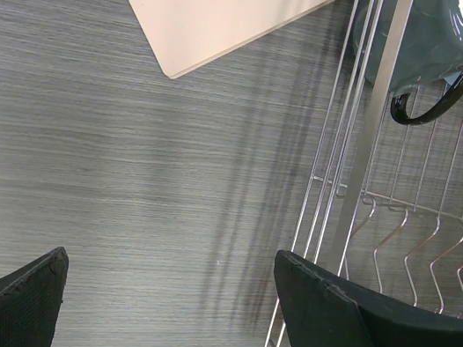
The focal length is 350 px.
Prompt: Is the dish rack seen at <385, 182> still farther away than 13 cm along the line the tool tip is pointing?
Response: yes

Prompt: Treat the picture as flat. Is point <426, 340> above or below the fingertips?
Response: below

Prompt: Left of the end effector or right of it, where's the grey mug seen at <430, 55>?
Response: right

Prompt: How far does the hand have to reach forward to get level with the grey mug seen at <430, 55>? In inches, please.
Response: around 6.5 in

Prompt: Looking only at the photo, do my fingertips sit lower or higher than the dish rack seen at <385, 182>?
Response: lower

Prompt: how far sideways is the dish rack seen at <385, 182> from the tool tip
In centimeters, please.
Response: 21.7 cm right

